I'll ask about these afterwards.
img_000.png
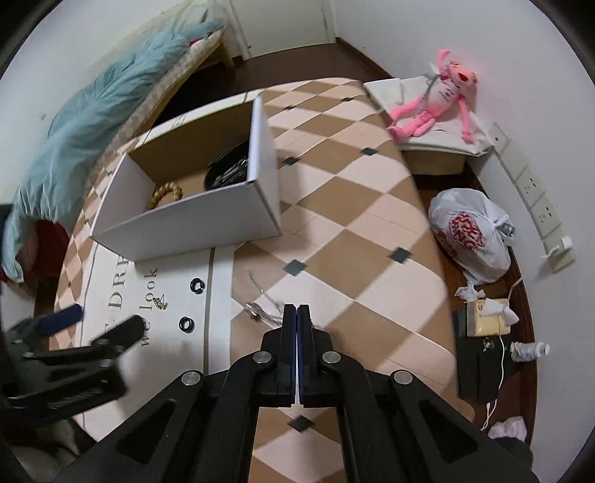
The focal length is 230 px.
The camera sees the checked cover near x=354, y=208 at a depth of 8 inches.
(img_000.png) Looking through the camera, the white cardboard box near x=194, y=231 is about 7 inches away.
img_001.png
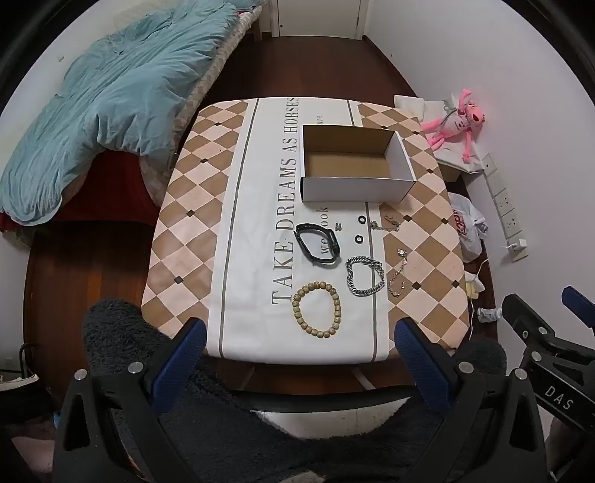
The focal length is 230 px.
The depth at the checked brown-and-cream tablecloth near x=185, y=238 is 14 inches.
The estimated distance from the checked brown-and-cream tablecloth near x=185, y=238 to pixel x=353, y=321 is 12 inches.
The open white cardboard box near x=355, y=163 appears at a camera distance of 16 inches.
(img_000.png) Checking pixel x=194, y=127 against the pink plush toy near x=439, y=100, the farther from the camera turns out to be the pink plush toy near x=439, y=100.
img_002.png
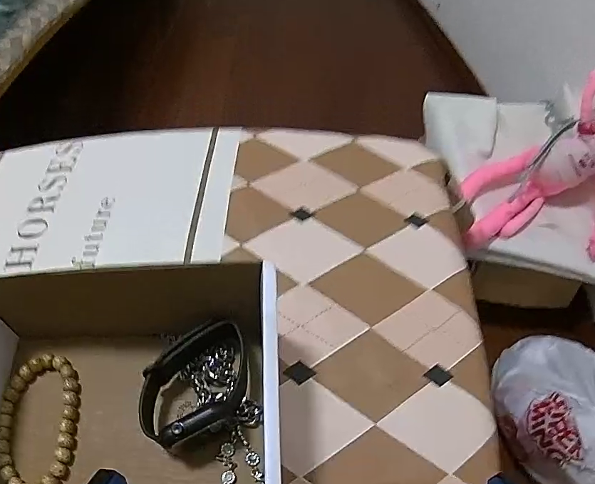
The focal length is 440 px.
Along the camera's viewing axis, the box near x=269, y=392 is 7 inches out.
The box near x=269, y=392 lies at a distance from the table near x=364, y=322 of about 5 inches.
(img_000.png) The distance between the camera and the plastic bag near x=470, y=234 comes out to 16 inches.
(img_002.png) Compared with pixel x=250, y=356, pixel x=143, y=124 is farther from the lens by 35 inches.
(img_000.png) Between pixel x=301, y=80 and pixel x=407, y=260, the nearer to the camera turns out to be pixel x=407, y=260.
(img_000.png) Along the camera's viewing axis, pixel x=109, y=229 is 6 inches out.
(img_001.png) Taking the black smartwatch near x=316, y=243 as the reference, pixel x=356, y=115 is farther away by 4 inches.
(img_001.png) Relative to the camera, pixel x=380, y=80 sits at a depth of 49 inches.
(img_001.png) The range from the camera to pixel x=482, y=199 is 29 inches.
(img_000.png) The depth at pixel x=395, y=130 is 19 inches.
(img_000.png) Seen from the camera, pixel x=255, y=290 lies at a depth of 7 inches.
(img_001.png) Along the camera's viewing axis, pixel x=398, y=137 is 14 inches out.
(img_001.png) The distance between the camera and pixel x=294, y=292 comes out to 13 inches.
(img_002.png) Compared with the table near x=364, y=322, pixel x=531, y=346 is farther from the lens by 15 inches.
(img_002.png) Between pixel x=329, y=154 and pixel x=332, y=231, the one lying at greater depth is pixel x=329, y=154.
